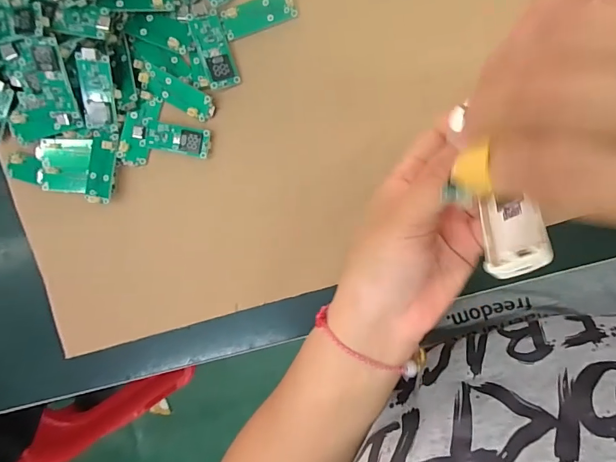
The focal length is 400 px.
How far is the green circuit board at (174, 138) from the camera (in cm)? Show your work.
Edges: (145, 135), (211, 145)
Real size ~ 4.4 cm
Size in pixels = sqrt((211 - 145)**2 + (145 - 135)**2) = 67 px
Depth = focal length * real size / size in pixels = 400 * 4.4 / 67 = 26.3 cm
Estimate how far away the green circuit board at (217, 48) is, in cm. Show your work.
Edges: (199, 16), (223, 89)
Real size ~ 4.8 cm
Size in pixels = sqrt((223 - 199)**2 + (89 - 16)**2) = 77 px
Depth = focal length * real size / size in pixels = 400 * 4.8 / 77 = 24.9 cm
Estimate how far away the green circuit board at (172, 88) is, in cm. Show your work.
Edges: (140, 72), (214, 114)
Real size ~ 5.5 cm
Size in pixels = sqrt((214 - 140)**2 + (114 - 72)**2) = 85 px
Depth = focal length * real size / size in pixels = 400 * 5.5 / 85 = 25.9 cm
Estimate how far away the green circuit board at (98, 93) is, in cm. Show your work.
Edges: (89, 47), (102, 129)
Real size ~ 5.2 cm
Size in pixels = sqrt((102 - 89)**2 + (129 - 47)**2) = 83 px
Depth = focal length * real size / size in pixels = 400 * 5.2 / 83 = 25.1 cm
